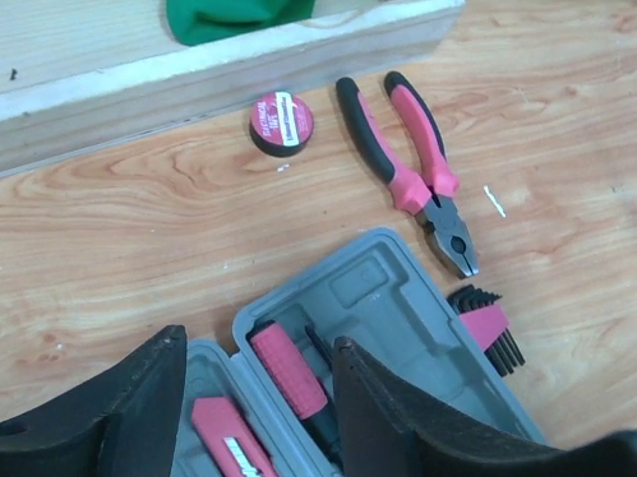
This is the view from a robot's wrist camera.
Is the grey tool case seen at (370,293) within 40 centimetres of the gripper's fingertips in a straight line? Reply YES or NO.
YES
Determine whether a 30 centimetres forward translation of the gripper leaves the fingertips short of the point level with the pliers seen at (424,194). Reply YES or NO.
NO
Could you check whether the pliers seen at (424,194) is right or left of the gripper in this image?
right
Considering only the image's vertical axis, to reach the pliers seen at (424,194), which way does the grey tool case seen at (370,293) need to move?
up
